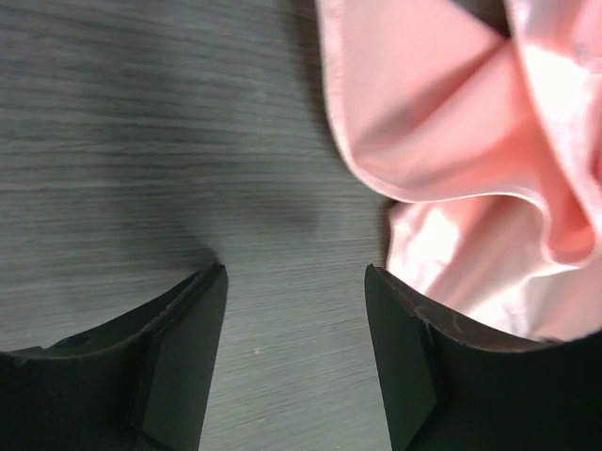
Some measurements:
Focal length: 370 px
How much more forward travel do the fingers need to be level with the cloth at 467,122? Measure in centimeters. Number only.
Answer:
5.5
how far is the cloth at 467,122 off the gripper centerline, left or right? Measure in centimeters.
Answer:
7.6 right
